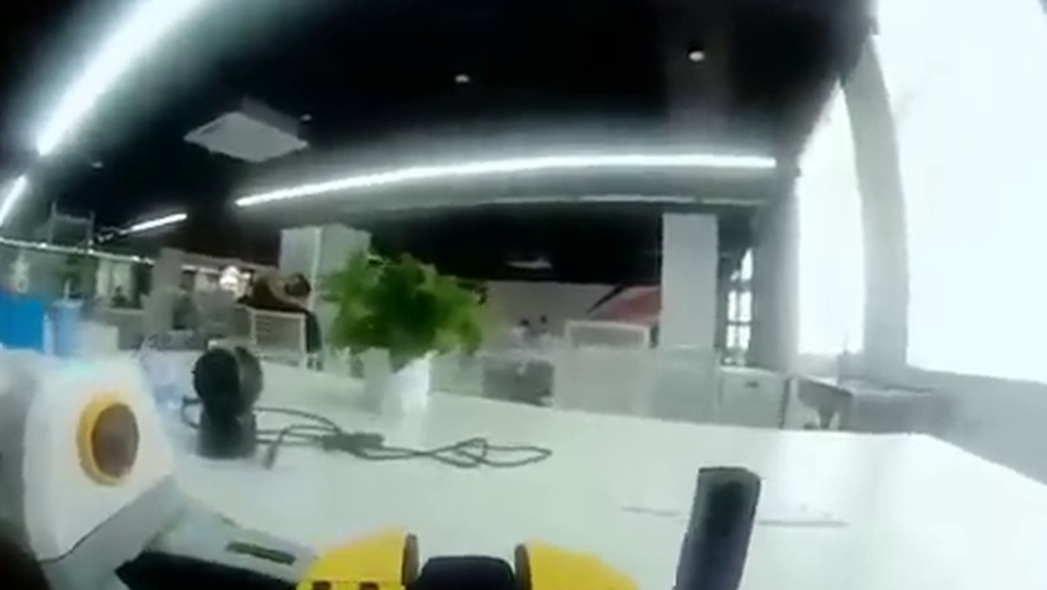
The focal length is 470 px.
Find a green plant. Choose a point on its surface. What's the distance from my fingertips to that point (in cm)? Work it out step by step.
Where the fingertips would meet: pixel (525, 506), depth ≈ 12.8 cm
Green plant: pixel (407, 312), depth ≈ 86.3 cm
Ahead = object depth − fingertip depth = 86.3 − 12.8 = 73.5 cm
Right of the fingertips ≈ -15.7 cm
Down from the fingertips ≈ -6.0 cm
Straight-line distance = √(ahead² + right² + down²) = √(73.5² + (-15.7)² + (-6.0)²) = 75.4 cm
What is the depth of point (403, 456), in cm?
61.4
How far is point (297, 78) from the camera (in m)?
2.883
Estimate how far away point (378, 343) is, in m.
0.870
